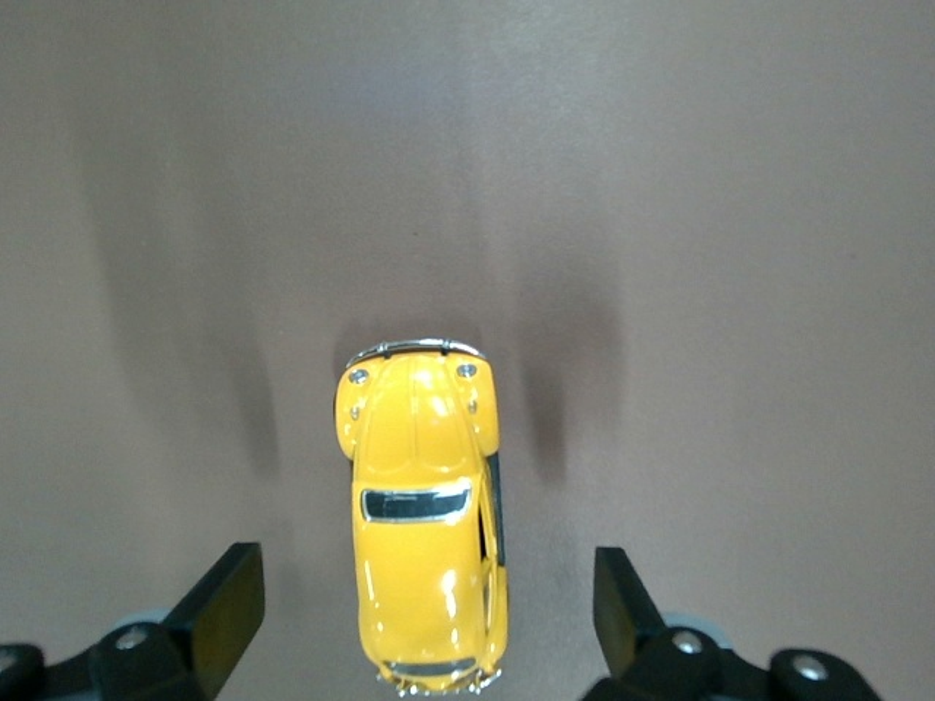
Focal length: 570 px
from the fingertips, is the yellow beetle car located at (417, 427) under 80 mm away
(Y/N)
Y

